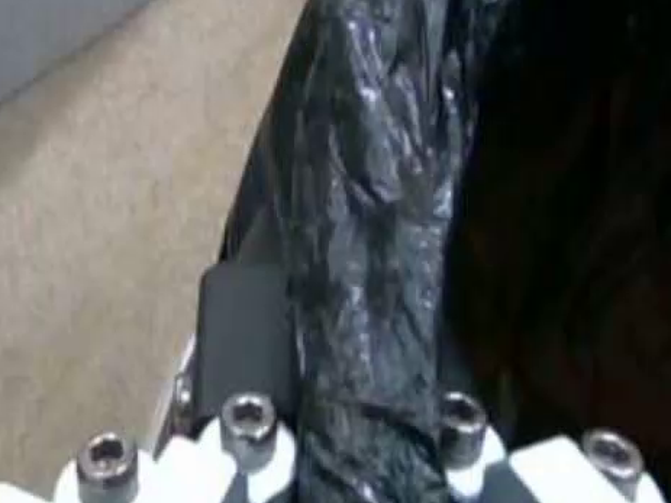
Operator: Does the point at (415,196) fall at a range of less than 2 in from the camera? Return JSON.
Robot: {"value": false}
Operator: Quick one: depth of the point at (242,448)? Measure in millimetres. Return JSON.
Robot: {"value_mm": 95}
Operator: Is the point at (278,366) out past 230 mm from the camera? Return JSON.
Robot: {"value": false}
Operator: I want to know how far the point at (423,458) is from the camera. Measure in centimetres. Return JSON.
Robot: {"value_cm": 9.7}
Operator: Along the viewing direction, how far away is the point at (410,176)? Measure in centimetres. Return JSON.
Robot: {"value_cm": 11.2}
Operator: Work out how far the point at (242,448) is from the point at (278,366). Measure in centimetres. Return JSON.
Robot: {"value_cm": 1.3}
